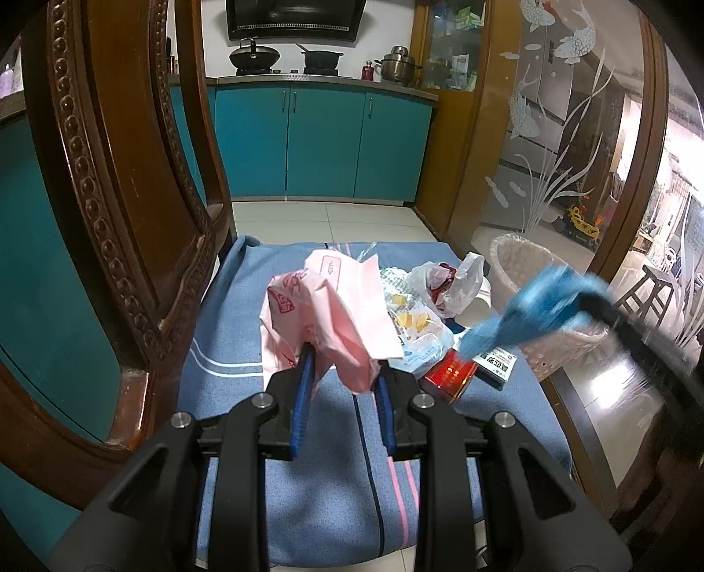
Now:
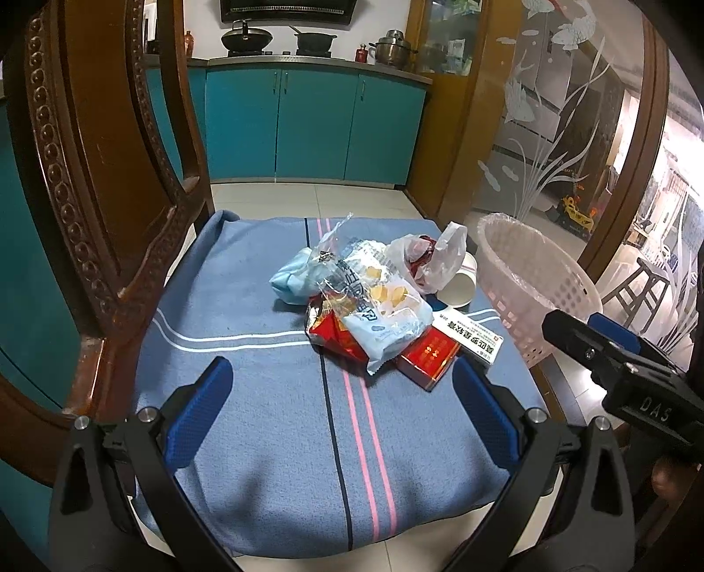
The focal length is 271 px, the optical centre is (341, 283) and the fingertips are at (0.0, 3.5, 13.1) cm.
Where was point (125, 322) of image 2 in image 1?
[165, 354]
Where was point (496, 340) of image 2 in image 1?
[510, 359]
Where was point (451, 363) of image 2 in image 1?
[470, 382]
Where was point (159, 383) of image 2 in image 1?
[196, 409]
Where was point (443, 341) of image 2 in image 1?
[462, 362]
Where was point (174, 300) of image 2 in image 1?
[204, 327]
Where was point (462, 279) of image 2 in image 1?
[478, 303]
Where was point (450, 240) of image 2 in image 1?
[469, 269]
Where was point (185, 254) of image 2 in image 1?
[212, 282]
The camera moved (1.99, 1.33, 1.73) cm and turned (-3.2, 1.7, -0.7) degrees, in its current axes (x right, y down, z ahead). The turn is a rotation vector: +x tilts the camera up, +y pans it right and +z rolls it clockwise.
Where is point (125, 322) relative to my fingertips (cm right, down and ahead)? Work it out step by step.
In image 1: (165, 354)
Lens distortion: too large to triangulate
Estimated depth ≈ 14.9 cm
Right of the camera ≈ -15.7 cm
Down from the camera ≈ 2.9 cm
Offset = (right, down, depth) - fingertips = (-15.7, 2.9, 14.9) - (0.0, 3.5, 13.1) = (-15.7, -0.6, 1.8) cm
Between the fingers? no
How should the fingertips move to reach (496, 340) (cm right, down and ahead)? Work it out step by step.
In image 1: (510, 359)
Lens distortion: too large to triangulate
Estimated depth ≈ 25.8 cm
Right of the camera ≈ 17.2 cm
Down from the camera ≈ 6.3 cm
Offset = (right, down, depth) - fingertips = (17.2, 6.3, 25.8) - (0.0, 3.5, 13.1) = (17.2, 2.8, 12.7) cm
Between the fingers? no
